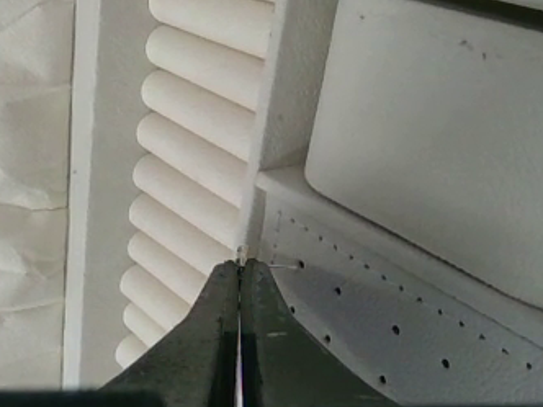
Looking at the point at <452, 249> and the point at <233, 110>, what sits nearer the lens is the point at <452, 249>.
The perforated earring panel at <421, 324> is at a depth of 12.5 cm.
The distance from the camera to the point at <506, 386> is 11.3 cm.
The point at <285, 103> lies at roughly 14.5 cm from the camera.
